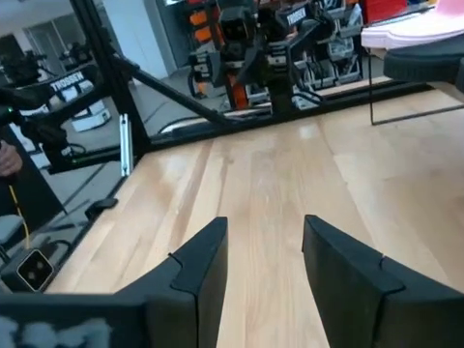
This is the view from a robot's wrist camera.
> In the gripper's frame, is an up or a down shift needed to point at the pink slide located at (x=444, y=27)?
It's up in the gripper's frame.
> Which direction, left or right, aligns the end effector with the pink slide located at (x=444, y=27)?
The pink slide located at (x=444, y=27)? right.
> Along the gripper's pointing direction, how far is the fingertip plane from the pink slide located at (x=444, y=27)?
Around 31.0 cm to go.
